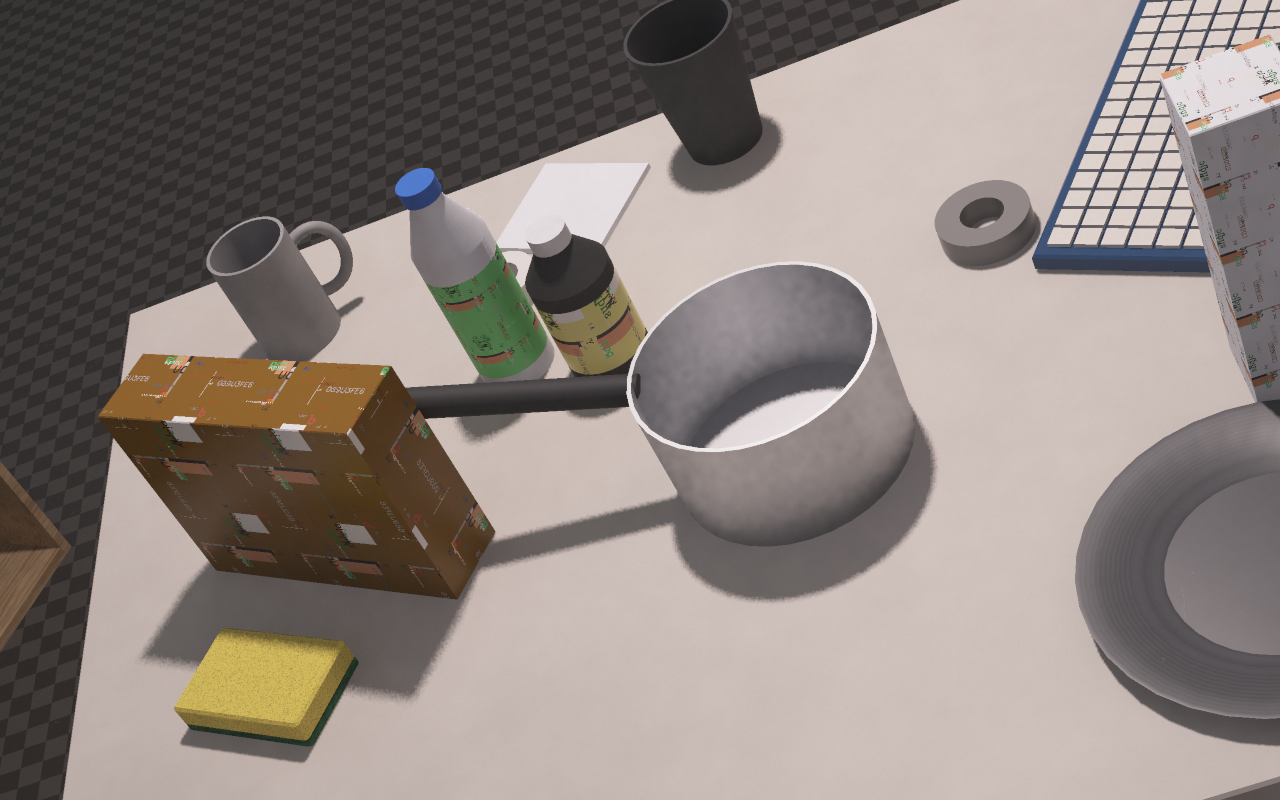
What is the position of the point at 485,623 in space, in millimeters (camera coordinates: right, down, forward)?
(-103, 149, 1416)

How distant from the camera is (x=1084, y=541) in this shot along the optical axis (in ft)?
4.123

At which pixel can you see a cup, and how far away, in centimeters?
(699, 80), 161.2 centimeters

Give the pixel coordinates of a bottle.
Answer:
(582,300)

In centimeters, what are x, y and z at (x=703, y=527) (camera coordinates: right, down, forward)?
(4.2, 8.4, 140.2)

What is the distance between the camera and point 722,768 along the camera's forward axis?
1.257 m

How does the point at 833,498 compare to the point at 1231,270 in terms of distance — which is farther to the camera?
the point at 833,498

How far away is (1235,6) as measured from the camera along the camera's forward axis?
1.552m

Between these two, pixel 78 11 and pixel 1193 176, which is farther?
pixel 78 11

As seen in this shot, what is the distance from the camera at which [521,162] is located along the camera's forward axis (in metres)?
2.983

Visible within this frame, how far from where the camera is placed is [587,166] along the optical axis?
173.7 cm

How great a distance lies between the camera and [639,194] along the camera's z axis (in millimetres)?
1692

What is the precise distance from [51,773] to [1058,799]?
1601mm

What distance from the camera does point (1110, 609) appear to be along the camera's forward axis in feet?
3.993

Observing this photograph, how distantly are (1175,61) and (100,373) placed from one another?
1879 millimetres

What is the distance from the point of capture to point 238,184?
3226 mm

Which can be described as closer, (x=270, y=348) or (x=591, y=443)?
(x=591, y=443)

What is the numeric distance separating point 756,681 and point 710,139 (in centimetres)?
52.4

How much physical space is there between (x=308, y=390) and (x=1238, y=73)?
2.006ft
